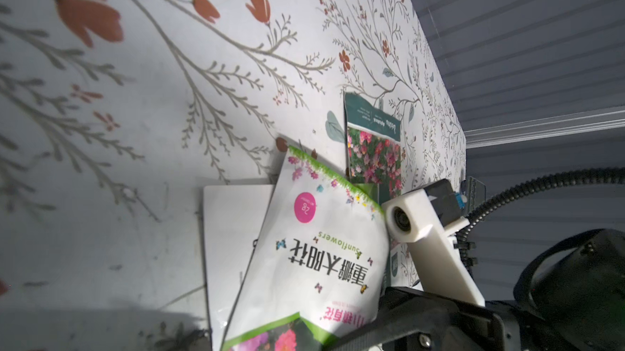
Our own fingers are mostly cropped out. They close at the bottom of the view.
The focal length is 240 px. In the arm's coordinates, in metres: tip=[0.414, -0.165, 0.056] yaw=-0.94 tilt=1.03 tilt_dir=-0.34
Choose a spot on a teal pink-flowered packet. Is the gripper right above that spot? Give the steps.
Teal pink-flowered packet: pixel (372, 157)
Going straight down, the gripper lands at: (258, 317)
Gap right in the image: about 0.127 m
Gap up in the image: about 0.097 m
Image right, in the arm's axes = (cos(yaw), sin(yaw)) = (cos(-0.94), sin(-0.94)) = (0.590, -0.808)
Image up, in the arm's axes = (-sin(yaw), cos(yaw)) = (0.808, 0.590)
Move = gap right * image right + gap up * image up = 0.127 * (0.590, -0.808) + 0.097 * (0.808, 0.590) = (0.153, -0.045) m
Goal = tip + move = (0.414, -0.165) + (0.153, -0.045) = (0.567, -0.210) m
Distance to move = sqrt(0.153^2 + (-0.045)^2) = 0.159 m
Lined up (within 0.02 m)? 0.159 >= 0.02, so no
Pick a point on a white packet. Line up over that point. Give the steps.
White packet: pixel (230, 234)
Going straight down, the gripper lands at: (258, 317)
Gap right in the image: about -0.015 m
Gap up in the image: about 0.039 m
Image right, in the arm's axes = (cos(yaw), sin(yaw)) = (cos(-0.94), sin(-0.94)) = (0.590, -0.808)
Image up, in the arm's axes = (-sin(yaw), cos(yaw)) = (0.808, 0.590)
Move = gap right * image right + gap up * image up = -0.015 * (0.590, -0.808) + 0.039 * (0.808, 0.590) = (0.023, 0.035) m
Goal = tip + move = (0.414, -0.165) + (0.023, 0.035) = (0.437, -0.130) m
Distance to move = sqrt(0.023^2 + 0.035^2) = 0.042 m
Lined up before the move (within 0.02 m)? 0.042 >= 0.02, so no
